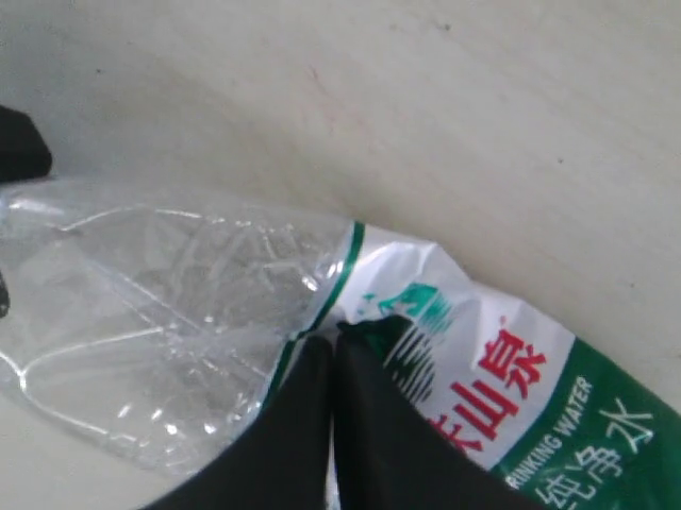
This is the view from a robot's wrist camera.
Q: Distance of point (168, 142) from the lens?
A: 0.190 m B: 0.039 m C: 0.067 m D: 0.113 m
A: D
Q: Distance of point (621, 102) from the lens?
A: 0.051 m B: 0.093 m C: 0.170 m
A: B
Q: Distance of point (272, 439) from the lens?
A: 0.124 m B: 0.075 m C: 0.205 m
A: B
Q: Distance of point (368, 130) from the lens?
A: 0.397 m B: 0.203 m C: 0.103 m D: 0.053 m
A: C
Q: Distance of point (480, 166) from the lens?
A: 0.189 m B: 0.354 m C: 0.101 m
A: C
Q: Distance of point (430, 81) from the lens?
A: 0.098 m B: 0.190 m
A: A
